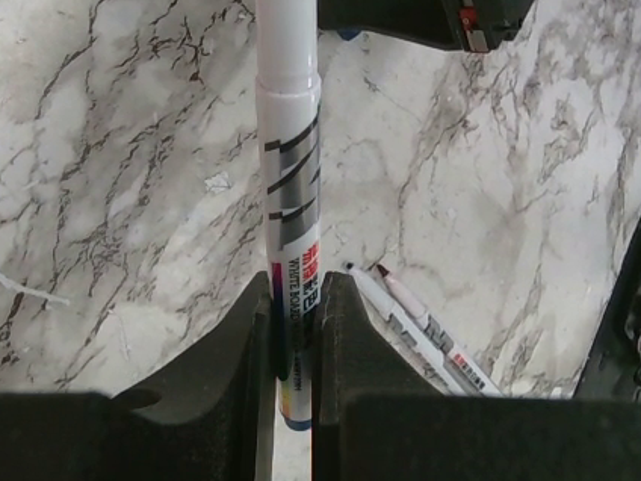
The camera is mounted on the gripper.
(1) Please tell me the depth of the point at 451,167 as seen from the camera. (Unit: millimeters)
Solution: It's 325mm away.
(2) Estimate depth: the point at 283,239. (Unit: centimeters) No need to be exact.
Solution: It's about 10cm away.
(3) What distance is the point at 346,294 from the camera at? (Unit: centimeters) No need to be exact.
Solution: It's about 13cm away.
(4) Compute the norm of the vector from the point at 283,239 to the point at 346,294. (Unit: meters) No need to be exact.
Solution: Straight line: 0.03m.
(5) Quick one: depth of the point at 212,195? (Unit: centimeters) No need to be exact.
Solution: 24cm, roughly.
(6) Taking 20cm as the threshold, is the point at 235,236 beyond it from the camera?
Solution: Yep.
